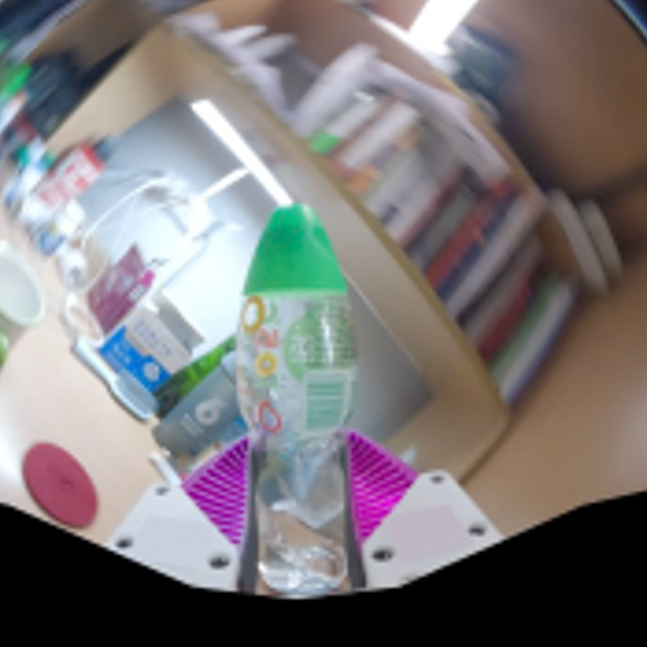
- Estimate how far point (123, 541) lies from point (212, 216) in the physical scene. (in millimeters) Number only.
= 773
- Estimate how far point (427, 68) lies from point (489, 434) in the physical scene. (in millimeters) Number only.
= 687
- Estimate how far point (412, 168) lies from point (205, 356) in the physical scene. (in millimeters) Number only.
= 488
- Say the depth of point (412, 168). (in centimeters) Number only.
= 48.3
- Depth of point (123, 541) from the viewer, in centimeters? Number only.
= 6.0
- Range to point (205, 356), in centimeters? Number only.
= 55.3
